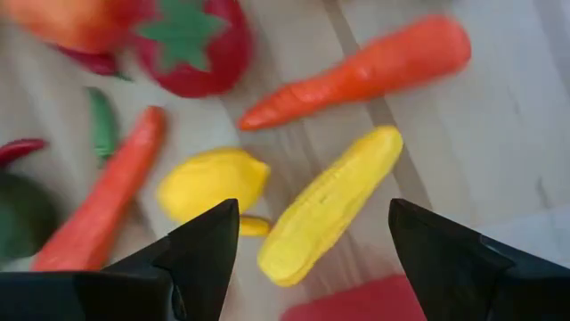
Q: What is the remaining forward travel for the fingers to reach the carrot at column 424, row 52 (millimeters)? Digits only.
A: 68
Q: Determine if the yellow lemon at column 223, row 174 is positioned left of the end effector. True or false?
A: True.
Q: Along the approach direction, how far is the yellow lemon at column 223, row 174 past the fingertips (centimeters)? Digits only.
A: 5.8
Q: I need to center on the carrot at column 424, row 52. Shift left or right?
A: right
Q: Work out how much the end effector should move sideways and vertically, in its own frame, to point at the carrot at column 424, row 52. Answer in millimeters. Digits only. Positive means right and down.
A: [63, -59]
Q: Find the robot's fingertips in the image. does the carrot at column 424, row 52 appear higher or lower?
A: Higher.
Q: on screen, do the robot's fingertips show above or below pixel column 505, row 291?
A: Above.
